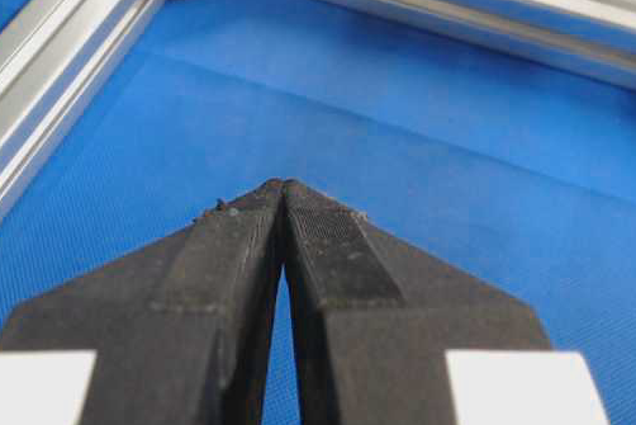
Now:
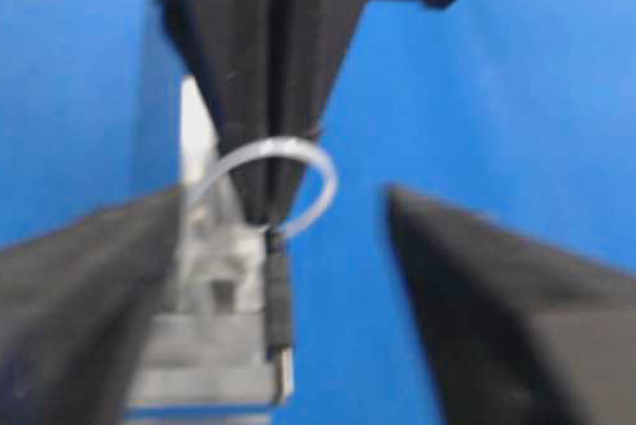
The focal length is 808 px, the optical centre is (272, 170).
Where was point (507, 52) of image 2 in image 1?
out of view
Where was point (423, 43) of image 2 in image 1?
out of view
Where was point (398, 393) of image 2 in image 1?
out of view
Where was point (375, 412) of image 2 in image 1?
out of view
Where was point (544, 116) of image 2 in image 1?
out of view
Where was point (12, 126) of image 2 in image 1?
out of view
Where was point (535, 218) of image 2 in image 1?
out of view
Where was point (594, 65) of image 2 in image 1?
out of view
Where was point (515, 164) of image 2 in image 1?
out of view
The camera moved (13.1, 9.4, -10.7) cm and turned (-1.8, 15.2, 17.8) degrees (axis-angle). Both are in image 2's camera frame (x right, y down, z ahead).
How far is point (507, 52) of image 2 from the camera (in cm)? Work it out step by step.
Same point in image 1: out of view, so can't triangulate
Estimated depth ≈ 40.0 cm
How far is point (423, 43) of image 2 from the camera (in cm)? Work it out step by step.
Same point in image 1: out of view, so can't triangulate
Estimated depth ≈ 40.0 cm
